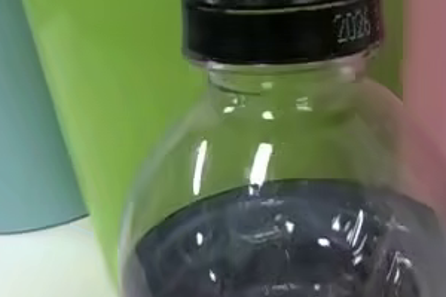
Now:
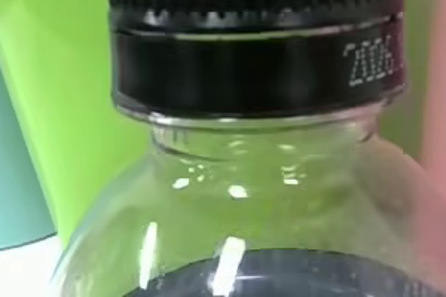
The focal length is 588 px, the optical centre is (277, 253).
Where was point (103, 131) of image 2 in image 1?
[131, 109]
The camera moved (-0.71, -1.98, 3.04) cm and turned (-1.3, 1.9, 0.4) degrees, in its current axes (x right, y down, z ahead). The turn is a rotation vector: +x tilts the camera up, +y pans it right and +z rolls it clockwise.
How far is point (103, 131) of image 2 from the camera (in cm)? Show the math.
In image 1: (131, 109)
Lens distortion: small
Without the rotation = (131, 109) rotated by (1.3, -1.9, -0.4) degrees = (108, 95)
Shift in y = 95 - 131 = -36 px
Pixels from centre = 95 - 253 = -158 px
Depth = (focal length * move down - pixels from centre * move ahead) / shift = (588 * (-1.98) - (-158) * 3.04) / (-36) = (-1164.24 - (-480.32)) / (-36) = -683.92 / (-36) = 19.0 cm
